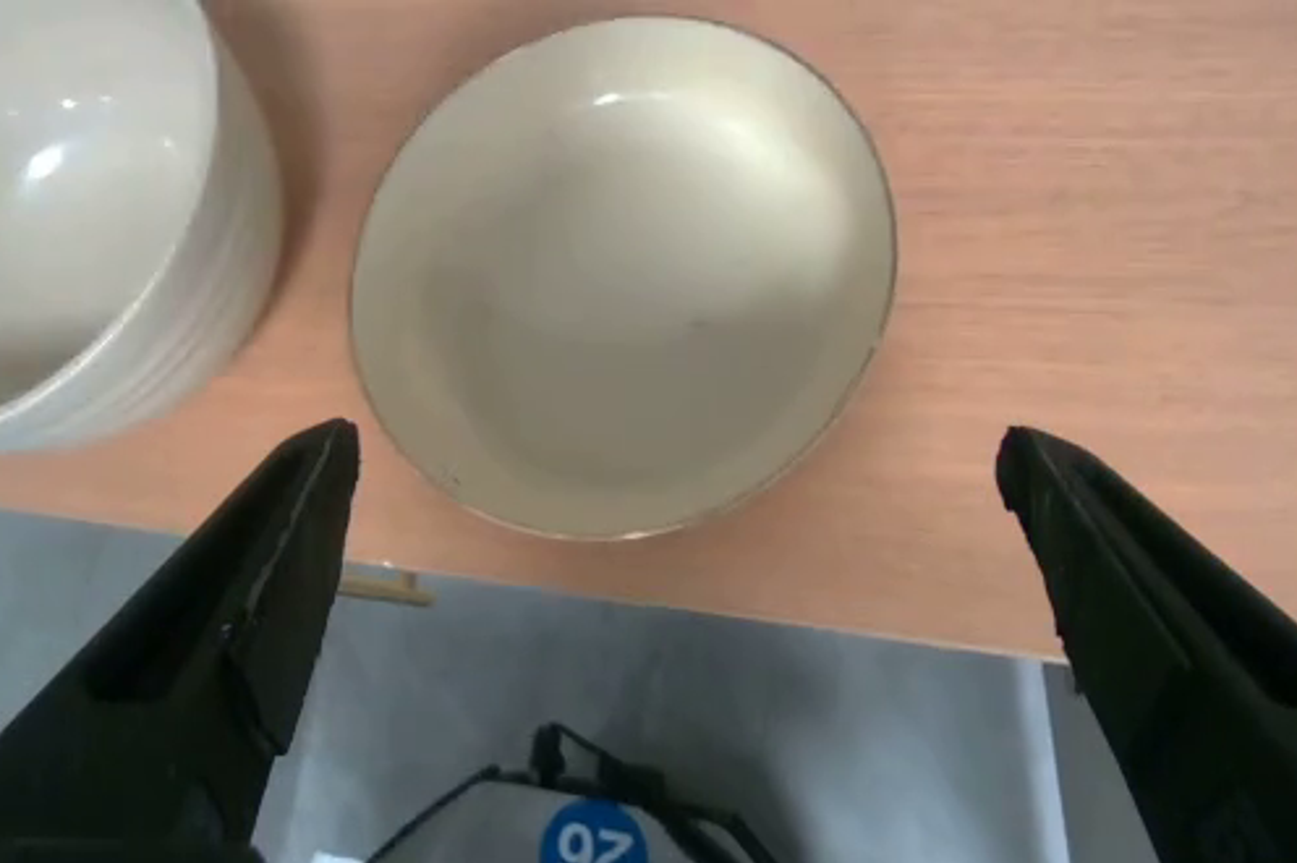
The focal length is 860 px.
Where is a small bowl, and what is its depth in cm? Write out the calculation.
Position in the image: (621, 278)
Edge pixels: (395, 163), (851, 391)
Span in pixels = sqrt((851 - 395)**2 + (391 - 163)**2) = 510 px
Physical span ~ 13.8 cm
Depth = focal length * physical span / span in pixels = 860 * 13.8 / 510 = 23.3 cm
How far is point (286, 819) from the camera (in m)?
1.04
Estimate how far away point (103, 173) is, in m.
0.27
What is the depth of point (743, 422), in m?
0.23
